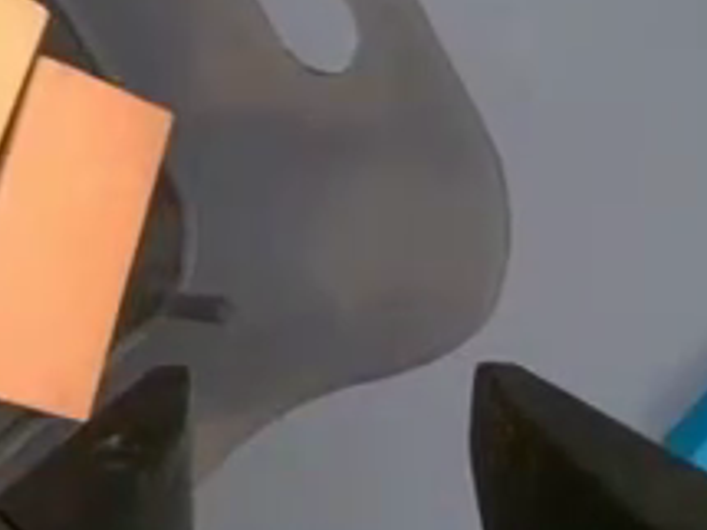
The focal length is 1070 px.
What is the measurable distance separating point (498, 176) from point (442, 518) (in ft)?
0.283

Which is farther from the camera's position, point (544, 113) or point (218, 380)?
point (544, 113)

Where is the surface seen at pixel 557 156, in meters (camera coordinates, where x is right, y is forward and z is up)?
(0.053, 0.290, 0.029)

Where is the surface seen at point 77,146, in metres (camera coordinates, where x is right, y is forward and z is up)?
(-0.049, 0.185, 0.021)

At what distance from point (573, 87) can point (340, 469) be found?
0.123 metres

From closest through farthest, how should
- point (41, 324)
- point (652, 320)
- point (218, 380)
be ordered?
point (41, 324) < point (218, 380) < point (652, 320)

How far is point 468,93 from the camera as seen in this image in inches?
10.65

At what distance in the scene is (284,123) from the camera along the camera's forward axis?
0.773 feet

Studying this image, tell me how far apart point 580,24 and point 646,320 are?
0.085m

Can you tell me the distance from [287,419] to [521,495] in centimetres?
14.7

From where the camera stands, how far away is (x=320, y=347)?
24.2cm

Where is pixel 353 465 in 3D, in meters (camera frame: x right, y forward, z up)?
(-0.001, 0.248, -0.046)

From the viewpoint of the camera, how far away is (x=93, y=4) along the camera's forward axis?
0.676 ft

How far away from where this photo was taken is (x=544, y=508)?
88mm

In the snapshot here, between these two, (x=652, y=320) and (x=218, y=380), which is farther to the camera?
(x=652, y=320)

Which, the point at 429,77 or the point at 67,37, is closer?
the point at 67,37

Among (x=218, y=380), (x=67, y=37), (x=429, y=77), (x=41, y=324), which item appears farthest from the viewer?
(x=429, y=77)

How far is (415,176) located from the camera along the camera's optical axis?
26.0 cm

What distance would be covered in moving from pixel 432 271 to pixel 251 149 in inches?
2.32

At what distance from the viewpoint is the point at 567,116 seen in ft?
0.961

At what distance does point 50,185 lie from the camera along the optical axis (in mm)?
182

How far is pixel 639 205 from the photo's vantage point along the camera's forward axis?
311mm

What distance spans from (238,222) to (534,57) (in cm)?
10.2
